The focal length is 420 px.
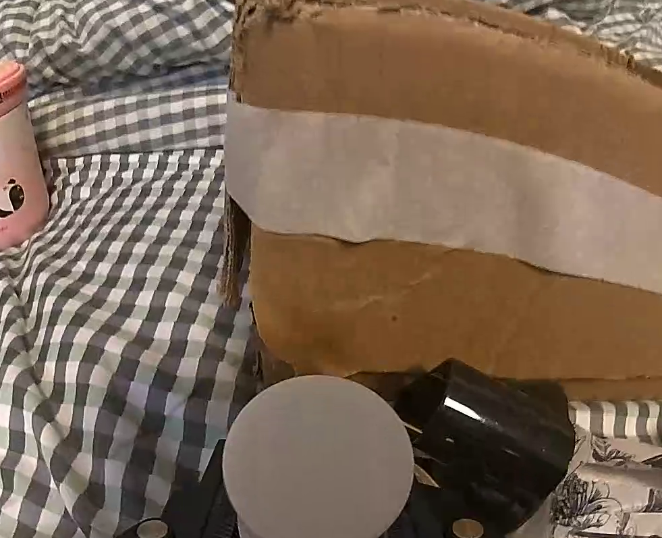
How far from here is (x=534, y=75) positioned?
7.0 centimetres

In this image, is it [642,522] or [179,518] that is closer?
[179,518]

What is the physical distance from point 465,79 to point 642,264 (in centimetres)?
8.0

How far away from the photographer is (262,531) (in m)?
0.059

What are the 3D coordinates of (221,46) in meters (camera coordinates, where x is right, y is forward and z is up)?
(-0.083, 0.292, 0.183)

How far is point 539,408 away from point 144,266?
21.4cm

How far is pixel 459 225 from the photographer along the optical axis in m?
0.096

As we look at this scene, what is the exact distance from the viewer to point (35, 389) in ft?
0.491

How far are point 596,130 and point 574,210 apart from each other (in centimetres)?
2.2

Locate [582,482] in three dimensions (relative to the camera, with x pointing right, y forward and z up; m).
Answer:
(0.077, 0.095, -0.059)

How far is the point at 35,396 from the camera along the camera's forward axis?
146mm

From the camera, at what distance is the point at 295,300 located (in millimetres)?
112

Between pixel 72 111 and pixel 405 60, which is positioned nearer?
pixel 405 60

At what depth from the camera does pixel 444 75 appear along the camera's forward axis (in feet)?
0.238

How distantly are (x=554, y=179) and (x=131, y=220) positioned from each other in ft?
0.861

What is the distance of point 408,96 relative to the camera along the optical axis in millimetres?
76

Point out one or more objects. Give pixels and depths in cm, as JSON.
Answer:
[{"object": "bed", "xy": [7, 372], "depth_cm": 15.1}]

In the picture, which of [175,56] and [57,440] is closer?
[57,440]
